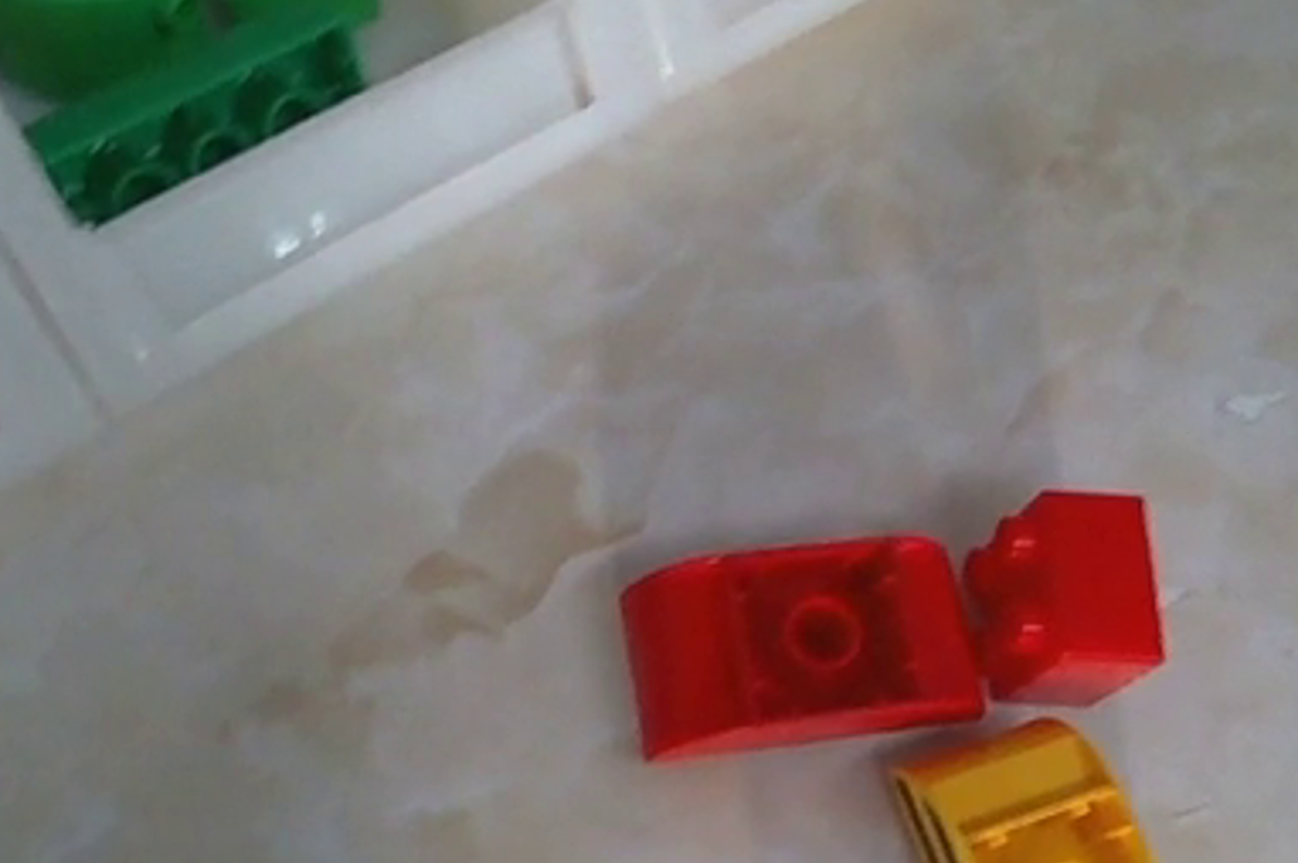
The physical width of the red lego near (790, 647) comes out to 3.4 centimeters.
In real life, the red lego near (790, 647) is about 5.9 centimeters long.
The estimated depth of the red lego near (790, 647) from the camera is 23.1 centimeters.
